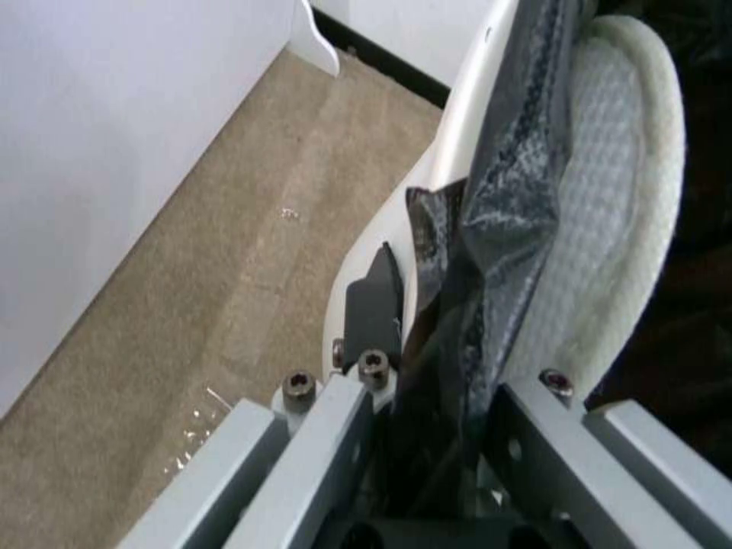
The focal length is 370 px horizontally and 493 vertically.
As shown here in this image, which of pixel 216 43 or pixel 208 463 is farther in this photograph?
pixel 216 43

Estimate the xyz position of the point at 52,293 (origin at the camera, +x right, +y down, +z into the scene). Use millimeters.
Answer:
(-333, 17, 391)

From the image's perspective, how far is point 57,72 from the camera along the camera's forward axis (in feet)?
1.058

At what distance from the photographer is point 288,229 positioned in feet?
2.144

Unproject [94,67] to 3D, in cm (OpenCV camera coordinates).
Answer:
(-26.4, -15.0, 35.9)

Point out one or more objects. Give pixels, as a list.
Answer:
- folded black bag [489, 229]

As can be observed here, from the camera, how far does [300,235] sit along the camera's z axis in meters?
0.655

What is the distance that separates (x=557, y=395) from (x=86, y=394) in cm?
51.6

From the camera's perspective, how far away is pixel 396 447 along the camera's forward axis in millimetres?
92

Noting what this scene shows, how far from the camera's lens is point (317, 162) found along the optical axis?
2.491 ft

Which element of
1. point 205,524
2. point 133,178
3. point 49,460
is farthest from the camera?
point 133,178

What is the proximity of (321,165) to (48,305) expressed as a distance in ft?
1.586

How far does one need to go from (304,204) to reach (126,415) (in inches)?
14.89

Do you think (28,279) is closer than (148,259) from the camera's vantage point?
Yes

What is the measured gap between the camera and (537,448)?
77 millimetres

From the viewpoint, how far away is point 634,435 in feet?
0.248

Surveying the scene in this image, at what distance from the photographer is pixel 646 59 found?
0.099 meters

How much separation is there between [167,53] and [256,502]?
0.517 meters
